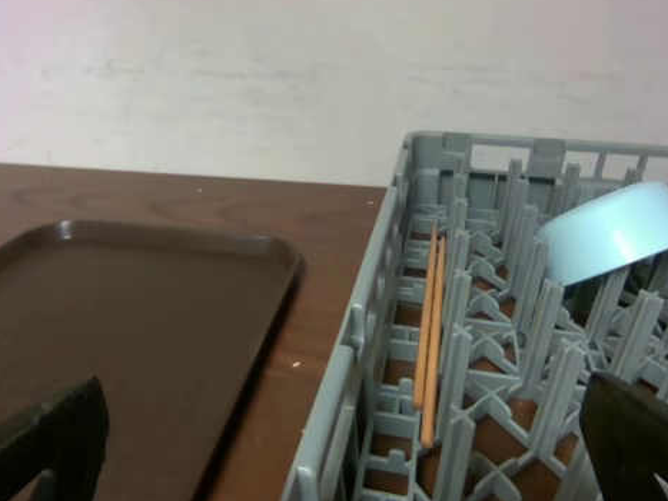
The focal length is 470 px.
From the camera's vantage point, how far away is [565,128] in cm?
54.1

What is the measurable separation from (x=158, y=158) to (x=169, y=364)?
40.6cm

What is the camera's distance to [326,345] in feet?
1.18

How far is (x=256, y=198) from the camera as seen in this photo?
58.9 centimetres

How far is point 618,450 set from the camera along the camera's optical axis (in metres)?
0.08

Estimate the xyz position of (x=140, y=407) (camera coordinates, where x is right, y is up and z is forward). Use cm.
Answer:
(-12.7, -10.3, 30.8)

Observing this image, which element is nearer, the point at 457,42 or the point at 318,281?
the point at 318,281

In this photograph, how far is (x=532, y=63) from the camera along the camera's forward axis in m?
0.52

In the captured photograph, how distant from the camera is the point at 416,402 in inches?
11.10

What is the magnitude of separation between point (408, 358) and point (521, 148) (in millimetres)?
280

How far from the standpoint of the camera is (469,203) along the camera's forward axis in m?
0.48

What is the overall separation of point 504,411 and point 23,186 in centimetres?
64.9

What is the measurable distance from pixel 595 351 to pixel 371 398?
16.9cm

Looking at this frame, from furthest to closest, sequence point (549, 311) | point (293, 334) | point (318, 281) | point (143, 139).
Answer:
1. point (143, 139)
2. point (318, 281)
3. point (293, 334)
4. point (549, 311)

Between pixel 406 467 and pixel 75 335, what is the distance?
0.28m

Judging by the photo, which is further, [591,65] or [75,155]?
[75,155]

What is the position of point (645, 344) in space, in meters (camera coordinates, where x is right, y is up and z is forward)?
(0.182, -0.055, 0.264)

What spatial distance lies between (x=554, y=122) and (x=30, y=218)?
625mm

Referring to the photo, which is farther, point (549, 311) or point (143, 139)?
point (143, 139)

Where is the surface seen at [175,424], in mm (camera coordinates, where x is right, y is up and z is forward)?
(-100, -110, 296)

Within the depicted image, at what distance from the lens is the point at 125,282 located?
1.414 feet

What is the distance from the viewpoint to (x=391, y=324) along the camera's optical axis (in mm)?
352

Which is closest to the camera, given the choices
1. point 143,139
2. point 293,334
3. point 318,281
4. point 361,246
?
point 293,334
